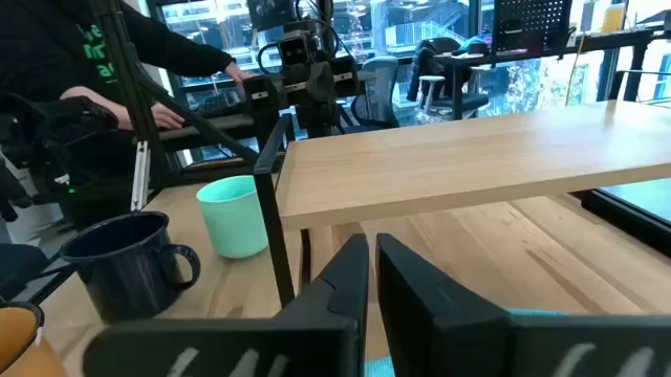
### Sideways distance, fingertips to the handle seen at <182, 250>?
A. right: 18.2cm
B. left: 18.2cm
B. left: 18.2cm

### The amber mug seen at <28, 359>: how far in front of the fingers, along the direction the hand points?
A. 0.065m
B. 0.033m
A. 0.065m

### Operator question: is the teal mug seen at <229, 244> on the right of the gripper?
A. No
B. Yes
A. No

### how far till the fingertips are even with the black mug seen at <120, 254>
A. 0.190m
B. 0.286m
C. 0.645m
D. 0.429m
A. 0.190m

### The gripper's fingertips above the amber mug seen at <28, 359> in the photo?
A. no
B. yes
B. yes

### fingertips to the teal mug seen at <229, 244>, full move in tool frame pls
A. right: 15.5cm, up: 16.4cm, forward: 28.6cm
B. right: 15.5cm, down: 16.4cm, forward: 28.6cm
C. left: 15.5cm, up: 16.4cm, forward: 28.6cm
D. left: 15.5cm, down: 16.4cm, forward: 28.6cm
D. left: 15.5cm, down: 16.4cm, forward: 28.6cm

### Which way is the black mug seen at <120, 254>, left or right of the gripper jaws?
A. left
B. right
A. left

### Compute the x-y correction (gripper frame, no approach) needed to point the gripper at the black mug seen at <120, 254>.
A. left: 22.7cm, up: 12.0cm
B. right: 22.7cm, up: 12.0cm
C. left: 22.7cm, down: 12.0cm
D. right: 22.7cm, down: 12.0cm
C. left: 22.7cm, down: 12.0cm

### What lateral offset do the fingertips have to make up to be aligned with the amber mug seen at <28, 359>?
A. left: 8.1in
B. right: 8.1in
A. left: 8.1in

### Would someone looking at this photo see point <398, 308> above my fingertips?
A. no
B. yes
A. no

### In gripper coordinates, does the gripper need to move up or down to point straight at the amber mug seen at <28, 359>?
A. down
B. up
A. down

